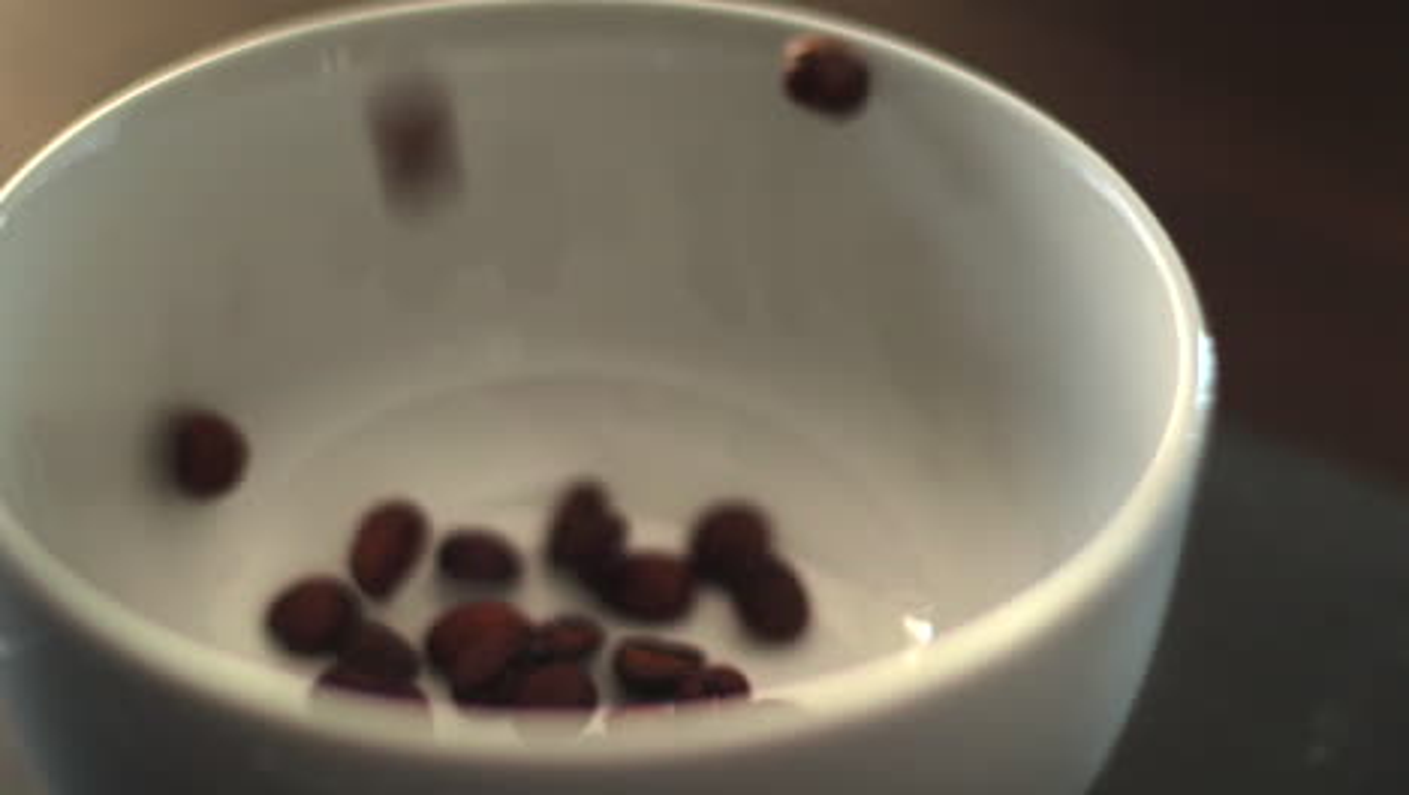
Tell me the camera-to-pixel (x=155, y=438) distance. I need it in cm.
around 23.8 cm
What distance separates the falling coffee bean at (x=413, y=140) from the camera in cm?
around 24.3 cm
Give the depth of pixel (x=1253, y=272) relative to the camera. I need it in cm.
around 25.7 cm
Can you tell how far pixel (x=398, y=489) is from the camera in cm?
around 25.3 cm
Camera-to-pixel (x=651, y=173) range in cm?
around 25.0 cm
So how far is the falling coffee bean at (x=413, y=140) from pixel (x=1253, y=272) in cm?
around 7.9 cm
